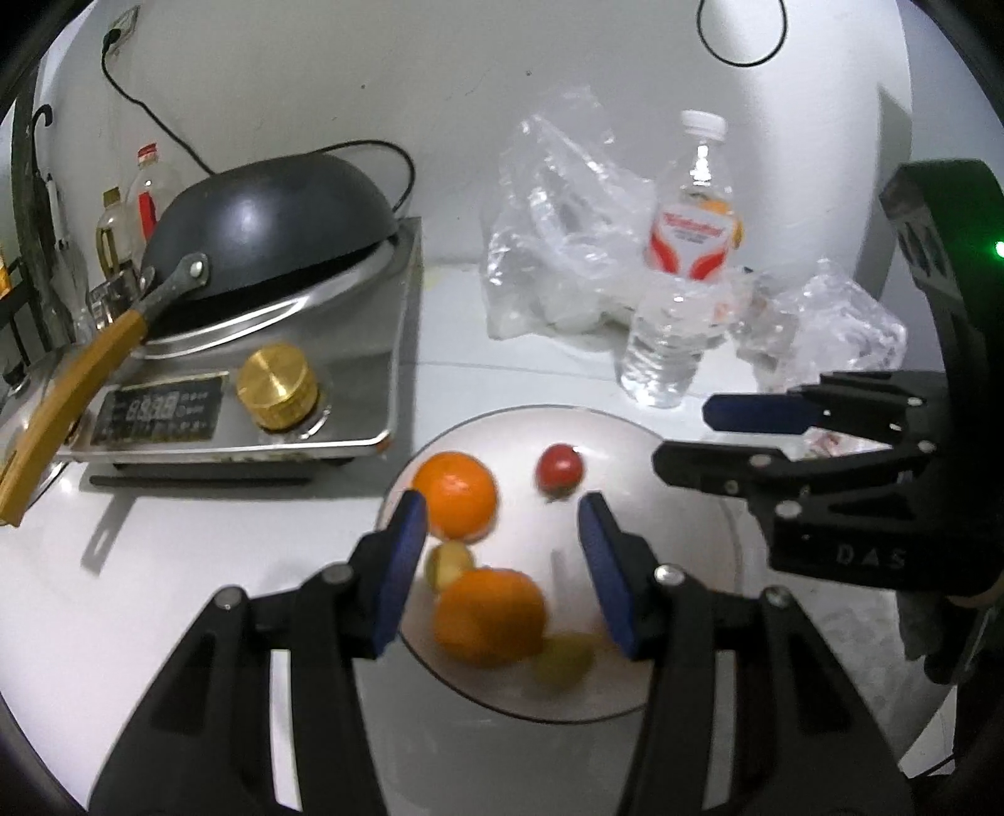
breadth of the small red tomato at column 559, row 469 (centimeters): 2.7
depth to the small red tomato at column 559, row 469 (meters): 0.208
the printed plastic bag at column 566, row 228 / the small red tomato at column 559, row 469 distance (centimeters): 20.6
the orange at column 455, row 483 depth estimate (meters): 0.171
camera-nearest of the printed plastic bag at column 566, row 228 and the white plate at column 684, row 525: white plate
